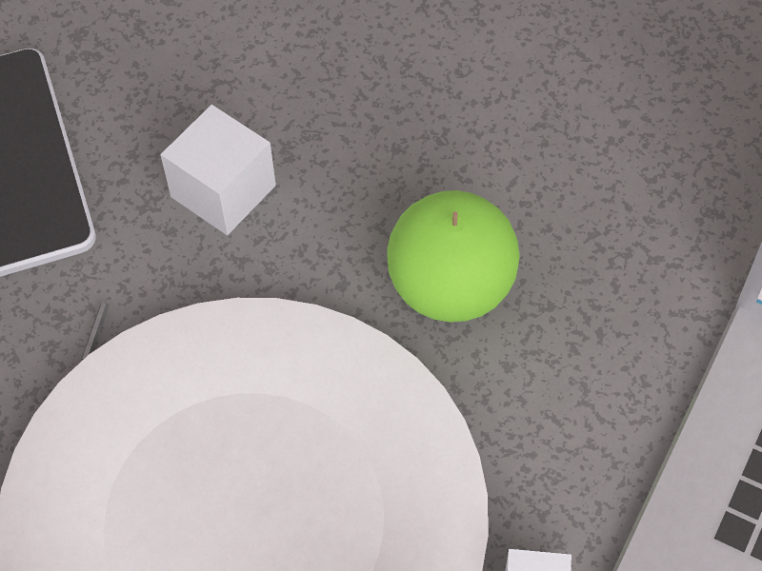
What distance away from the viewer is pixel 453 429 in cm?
78.3

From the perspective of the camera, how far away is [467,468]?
2.535 ft

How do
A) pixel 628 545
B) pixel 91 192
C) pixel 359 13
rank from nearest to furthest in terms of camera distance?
pixel 628 545
pixel 91 192
pixel 359 13

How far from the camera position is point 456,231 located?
0.783 m

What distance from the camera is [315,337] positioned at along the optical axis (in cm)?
81.3

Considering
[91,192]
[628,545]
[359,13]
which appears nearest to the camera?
[628,545]

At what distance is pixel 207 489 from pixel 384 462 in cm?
9.2

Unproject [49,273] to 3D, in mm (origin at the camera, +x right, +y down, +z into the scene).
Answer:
(-185, -7, 850)

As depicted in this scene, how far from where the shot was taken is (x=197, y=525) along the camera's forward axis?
2.527 ft

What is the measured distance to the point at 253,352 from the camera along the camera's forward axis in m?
0.811

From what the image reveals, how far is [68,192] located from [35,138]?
0.044 m

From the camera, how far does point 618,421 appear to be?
0.800 meters

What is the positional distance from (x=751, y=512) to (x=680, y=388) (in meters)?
0.080

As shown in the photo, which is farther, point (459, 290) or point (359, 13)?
point (359, 13)

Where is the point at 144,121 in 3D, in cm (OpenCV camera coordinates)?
(-14.0, -9.7, 90.0)

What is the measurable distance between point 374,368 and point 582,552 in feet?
0.469

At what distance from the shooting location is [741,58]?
917 mm

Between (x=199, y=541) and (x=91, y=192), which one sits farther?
(x=91, y=192)

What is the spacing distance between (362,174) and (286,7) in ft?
0.439

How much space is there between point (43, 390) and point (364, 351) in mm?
173

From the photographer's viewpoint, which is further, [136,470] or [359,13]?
[359,13]

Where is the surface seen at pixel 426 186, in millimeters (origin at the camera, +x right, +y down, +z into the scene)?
(26, -57, 875)

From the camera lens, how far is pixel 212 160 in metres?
0.834
